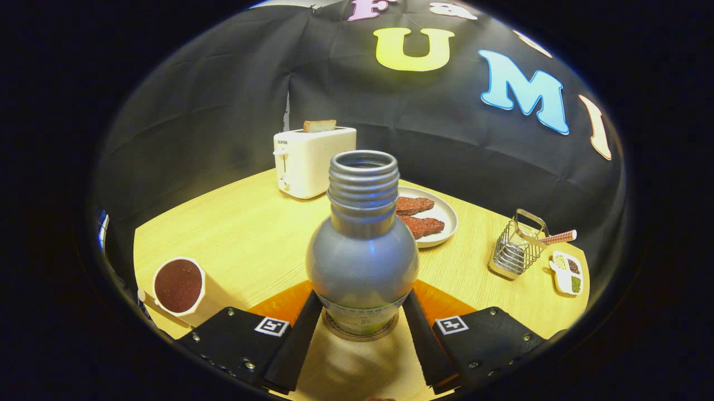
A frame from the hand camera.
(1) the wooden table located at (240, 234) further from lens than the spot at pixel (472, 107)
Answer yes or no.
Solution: no
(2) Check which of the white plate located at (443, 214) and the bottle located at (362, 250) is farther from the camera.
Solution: The white plate is more distant.
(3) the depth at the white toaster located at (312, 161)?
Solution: Roughly 384 millimetres from the viewpoint.
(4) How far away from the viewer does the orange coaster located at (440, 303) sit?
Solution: The orange coaster located at (440, 303) sits about 92 millimetres away.
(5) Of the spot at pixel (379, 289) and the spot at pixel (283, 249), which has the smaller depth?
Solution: It looks like the spot at pixel (379, 289) is nearer.
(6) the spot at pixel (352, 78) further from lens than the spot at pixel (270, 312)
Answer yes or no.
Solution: yes
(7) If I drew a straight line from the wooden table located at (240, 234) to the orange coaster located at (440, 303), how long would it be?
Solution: It comes to 342 millimetres.
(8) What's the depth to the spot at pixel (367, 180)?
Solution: About 62 millimetres.
